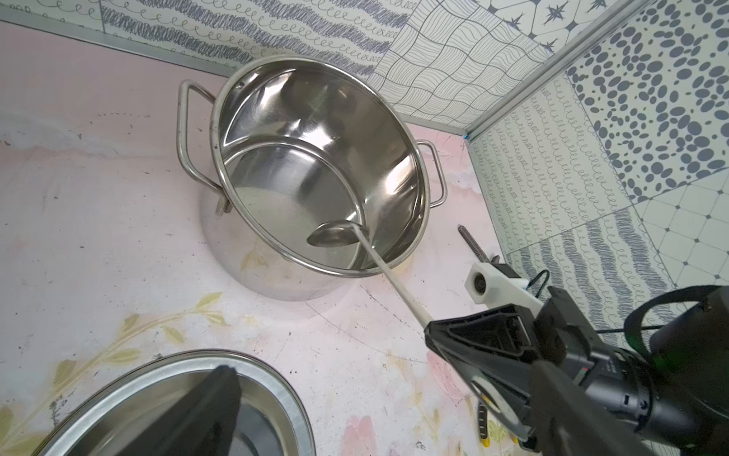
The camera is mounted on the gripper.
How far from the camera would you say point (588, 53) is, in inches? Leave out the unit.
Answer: 24.5
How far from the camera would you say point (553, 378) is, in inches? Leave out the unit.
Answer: 3.3
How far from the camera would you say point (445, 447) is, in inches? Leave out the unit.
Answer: 18.8
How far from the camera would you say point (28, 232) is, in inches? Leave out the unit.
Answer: 13.0
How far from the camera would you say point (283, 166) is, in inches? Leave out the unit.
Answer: 19.5
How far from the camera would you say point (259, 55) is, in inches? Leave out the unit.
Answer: 20.7
